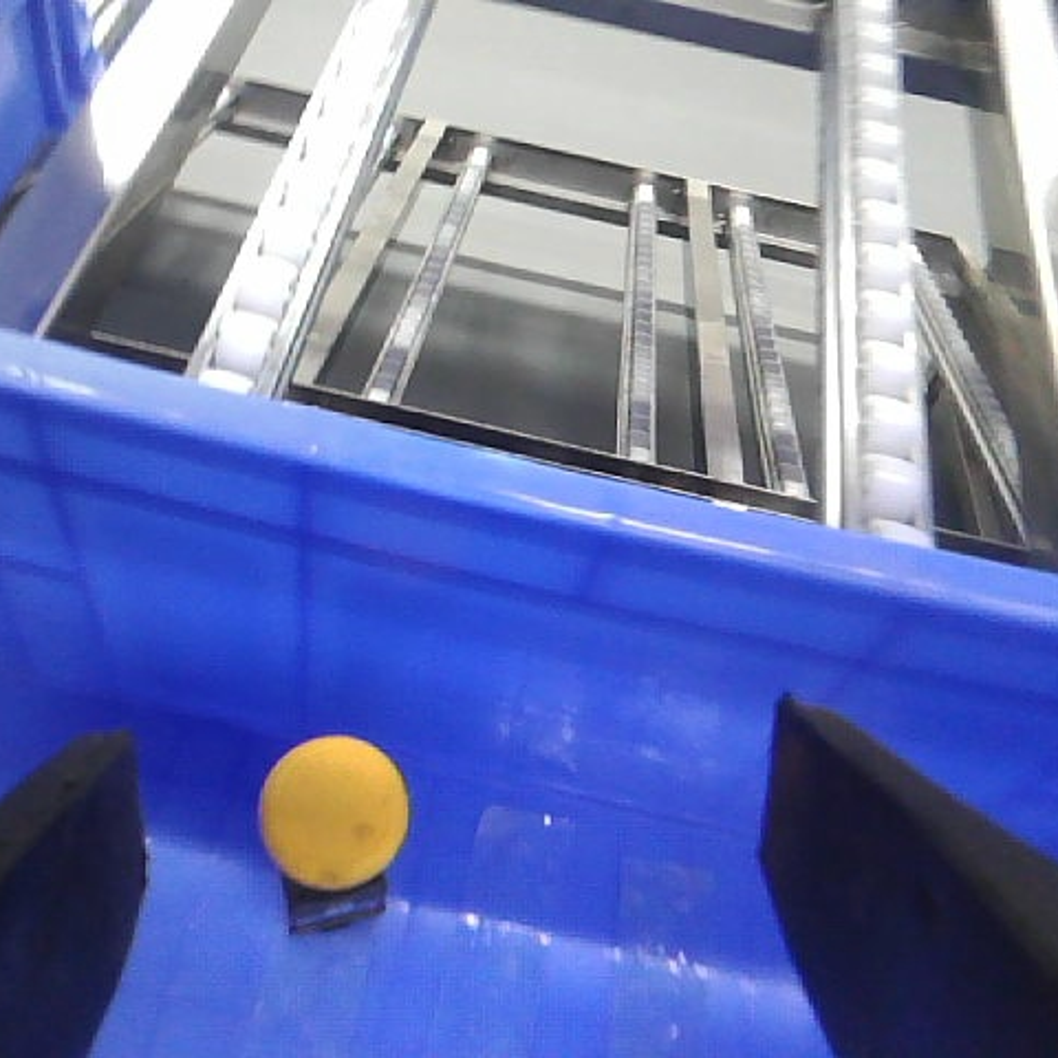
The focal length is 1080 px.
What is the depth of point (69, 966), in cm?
9.6
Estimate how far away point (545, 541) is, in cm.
24.6
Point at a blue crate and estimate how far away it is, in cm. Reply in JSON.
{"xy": [9, 545], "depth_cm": 29.8}
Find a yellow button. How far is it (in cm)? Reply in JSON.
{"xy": [333, 805], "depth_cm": 28.1}
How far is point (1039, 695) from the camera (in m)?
0.259
